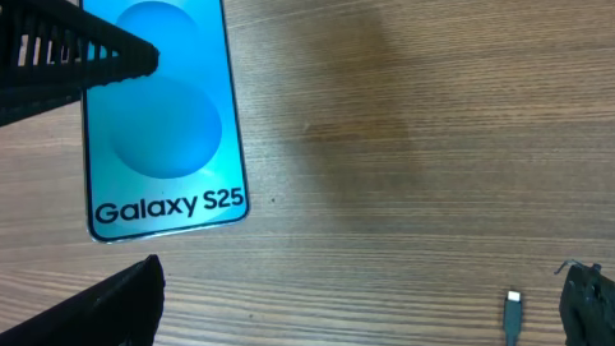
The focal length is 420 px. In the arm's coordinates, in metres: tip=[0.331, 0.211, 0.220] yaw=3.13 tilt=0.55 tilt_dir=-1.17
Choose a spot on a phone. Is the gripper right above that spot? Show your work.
Phone: at (165, 165)
Spot straight below the gripper: (436, 199)
Error right in the picture ≈ -0.115 m
Error up in the picture ≈ 0.026 m
Picture right, in the arm's axes = (cos(yaw), sin(yaw)) = (cos(3.13), sin(3.13)) = (-1.000, 0.012)
Picture up, in the arm's axes = (-sin(yaw), cos(yaw)) = (-0.012, -1.000)
Move = error right * picture right + error up * picture up = -0.115 * (-1.000, 0.012) + 0.026 * (-0.012, -1.000) = (0.115, -0.027) m
New position = tip + move = (0.331, 0.211) + (0.115, -0.027) = (0.446, 0.184) m
Length of the move = sqrt(0.115^2 + (-0.027)^2) = 0.118 m
Lined up (within 0.02 m)? 0.118 >= 0.02, so no
